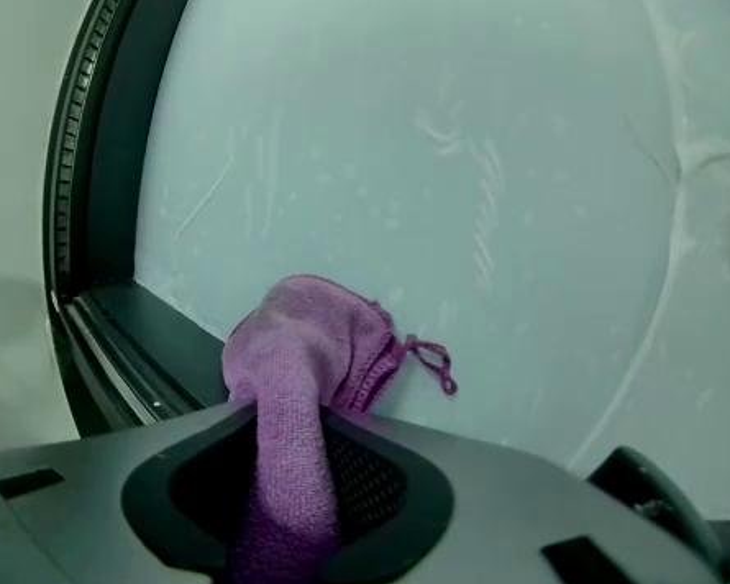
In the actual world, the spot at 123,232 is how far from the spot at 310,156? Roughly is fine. 213 mm
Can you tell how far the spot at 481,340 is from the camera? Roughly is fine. 116 mm
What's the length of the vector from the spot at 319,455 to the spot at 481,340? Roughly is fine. 87 mm
